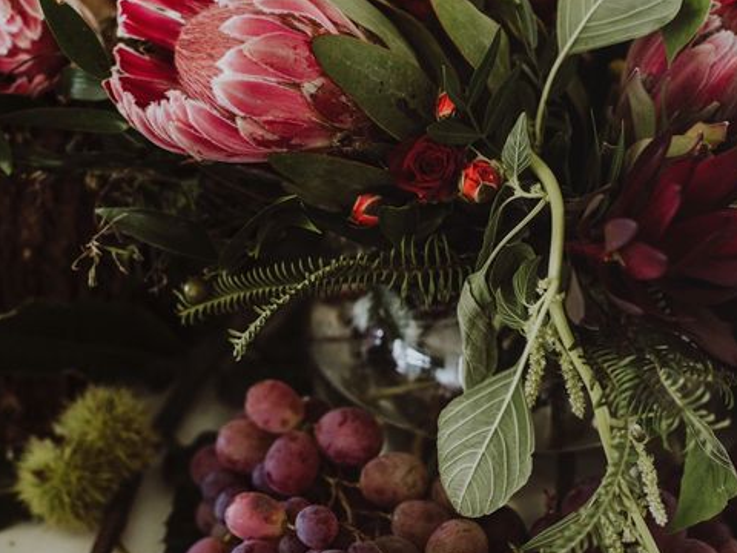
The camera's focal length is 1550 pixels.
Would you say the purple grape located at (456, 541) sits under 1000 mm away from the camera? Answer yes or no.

yes

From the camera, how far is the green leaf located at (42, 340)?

It's roughly 718 mm from the lens.

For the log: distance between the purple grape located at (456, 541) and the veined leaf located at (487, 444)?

About 84 mm, straight-line.

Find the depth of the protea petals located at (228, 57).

It's 533 mm away.

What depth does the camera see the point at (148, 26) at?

The camera is 552 mm from the point at (148, 26).

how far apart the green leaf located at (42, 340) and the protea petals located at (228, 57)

237 mm or so.

